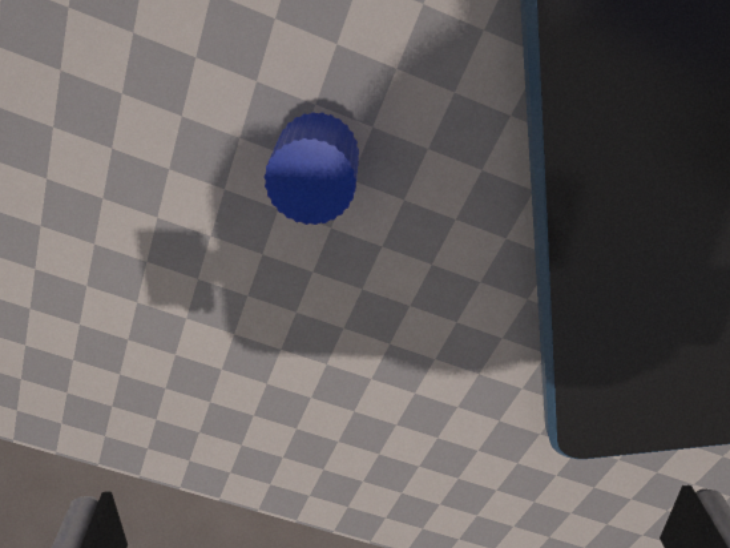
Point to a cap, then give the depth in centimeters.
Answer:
[313, 169], 12.7 centimeters

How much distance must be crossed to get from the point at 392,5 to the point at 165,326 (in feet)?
0.338

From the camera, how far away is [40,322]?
0.564 ft

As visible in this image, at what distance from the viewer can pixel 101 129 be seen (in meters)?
0.143

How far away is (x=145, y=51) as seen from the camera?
0.134 m

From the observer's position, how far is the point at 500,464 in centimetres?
19.6

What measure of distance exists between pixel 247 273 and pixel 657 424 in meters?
0.121

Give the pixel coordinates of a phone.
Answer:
(700, 186)

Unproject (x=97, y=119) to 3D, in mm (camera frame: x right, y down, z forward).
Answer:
(-62, -36, 142)

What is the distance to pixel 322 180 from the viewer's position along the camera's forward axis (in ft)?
0.421

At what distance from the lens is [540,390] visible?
18.0 centimetres

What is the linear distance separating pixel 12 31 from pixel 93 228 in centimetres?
4.8

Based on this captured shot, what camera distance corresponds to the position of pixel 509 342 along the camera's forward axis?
17.1 centimetres

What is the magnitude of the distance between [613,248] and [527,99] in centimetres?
4.1

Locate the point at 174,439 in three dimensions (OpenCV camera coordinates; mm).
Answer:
(-61, 53, 194)

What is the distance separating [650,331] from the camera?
0.158 m
